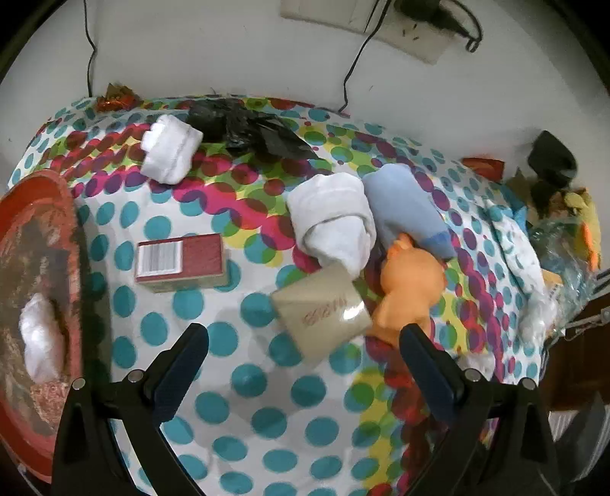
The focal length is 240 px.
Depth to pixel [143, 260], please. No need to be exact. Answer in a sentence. The camera is 5 inches from pixel [143, 260].
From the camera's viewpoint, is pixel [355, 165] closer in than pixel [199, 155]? No.
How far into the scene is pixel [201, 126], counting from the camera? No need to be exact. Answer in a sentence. Its depth is about 7 inches.
